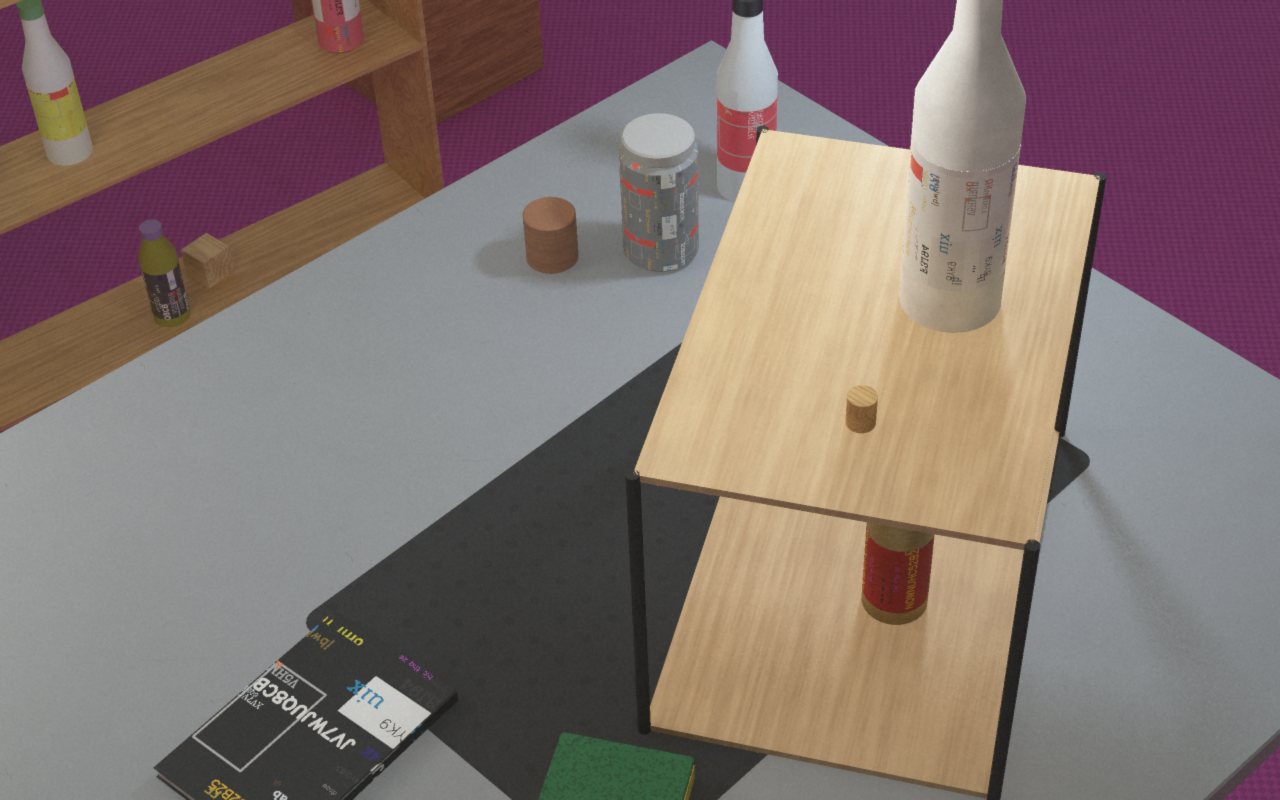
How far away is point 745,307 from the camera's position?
5.113ft

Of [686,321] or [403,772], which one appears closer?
[403,772]

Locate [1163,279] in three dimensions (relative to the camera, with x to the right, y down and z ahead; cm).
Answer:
(86.0, -19.8, 341.2)

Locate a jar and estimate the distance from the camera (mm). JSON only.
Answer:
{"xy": [659, 192], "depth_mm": 1962}

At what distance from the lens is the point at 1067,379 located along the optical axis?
1808 mm

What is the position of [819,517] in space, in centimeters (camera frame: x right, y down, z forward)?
(15.5, 10.1, 178.9)

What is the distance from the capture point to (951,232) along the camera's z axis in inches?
57.73

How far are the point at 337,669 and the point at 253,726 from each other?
0.08 metres

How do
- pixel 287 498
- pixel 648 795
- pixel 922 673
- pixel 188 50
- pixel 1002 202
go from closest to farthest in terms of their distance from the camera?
pixel 1002 202, pixel 648 795, pixel 922 673, pixel 287 498, pixel 188 50

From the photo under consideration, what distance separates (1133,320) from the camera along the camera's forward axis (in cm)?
196.7

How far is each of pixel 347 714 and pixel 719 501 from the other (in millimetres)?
377

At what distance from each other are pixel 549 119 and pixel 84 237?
0.85 meters

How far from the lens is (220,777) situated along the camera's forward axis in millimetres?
1605

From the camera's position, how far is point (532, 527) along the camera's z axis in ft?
5.90

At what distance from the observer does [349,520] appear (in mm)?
1812

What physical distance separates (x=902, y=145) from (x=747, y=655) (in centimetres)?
214.6

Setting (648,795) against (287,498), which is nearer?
(648,795)

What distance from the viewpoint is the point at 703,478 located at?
1433 mm
